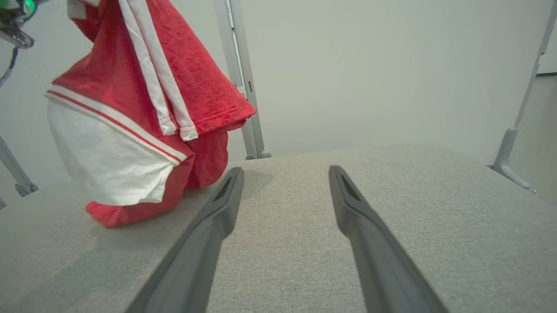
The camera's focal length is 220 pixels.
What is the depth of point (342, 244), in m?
0.253
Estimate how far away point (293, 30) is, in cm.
66.2
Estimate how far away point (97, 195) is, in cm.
22.8
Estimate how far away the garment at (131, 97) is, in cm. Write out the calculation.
True span ≈ 20.0 cm
Edges: (56, 144), (207, 51)
Span in pixels = √((207 - 56)² + (144 - 51)²) = 177 px
Distance = focal length × true span / span in pixels = 220 × 20.0 / 177 = 24.9 cm
